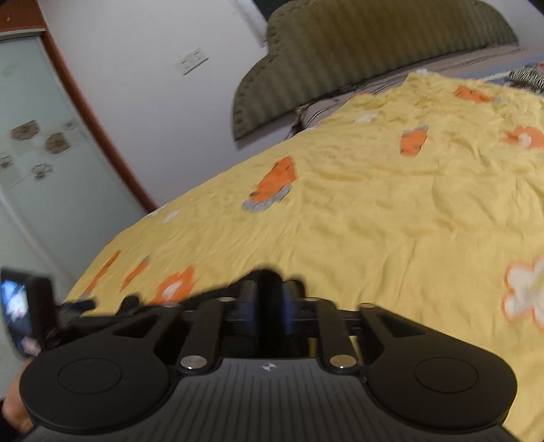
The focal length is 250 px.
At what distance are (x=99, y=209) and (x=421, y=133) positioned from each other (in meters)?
1.537

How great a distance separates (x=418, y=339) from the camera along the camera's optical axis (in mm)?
61

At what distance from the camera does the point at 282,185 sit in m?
0.442

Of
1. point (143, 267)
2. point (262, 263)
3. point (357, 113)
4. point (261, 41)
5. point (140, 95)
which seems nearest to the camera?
point (262, 263)

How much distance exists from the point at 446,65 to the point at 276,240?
128.4cm

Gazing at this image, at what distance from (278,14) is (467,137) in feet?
3.916

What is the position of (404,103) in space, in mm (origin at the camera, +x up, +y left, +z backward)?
(300, -322, -495)

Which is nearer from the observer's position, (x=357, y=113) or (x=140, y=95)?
(x=357, y=113)

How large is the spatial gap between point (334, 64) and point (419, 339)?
1.375m

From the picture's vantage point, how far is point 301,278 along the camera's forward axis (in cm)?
24.6

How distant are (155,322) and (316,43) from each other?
138.2 centimetres

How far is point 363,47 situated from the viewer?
3.307ft

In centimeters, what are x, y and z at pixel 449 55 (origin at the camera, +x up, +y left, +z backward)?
(100.2, -104.2, -93.5)

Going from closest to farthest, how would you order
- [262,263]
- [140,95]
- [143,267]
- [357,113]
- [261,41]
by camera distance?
[262,263]
[143,267]
[357,113]
[261,41]
[140,95]

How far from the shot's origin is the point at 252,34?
3.481ft

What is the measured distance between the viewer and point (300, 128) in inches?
45.67

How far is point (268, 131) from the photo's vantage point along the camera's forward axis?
1.345m

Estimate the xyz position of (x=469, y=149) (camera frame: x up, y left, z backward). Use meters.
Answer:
(0.106, -0.265, -0.248)

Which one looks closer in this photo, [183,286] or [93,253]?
[183,286]

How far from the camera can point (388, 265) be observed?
202 millimetres

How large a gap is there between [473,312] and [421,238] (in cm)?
8.9

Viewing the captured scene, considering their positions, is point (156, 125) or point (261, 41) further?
point (156, 125)

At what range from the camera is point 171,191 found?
1598 mm
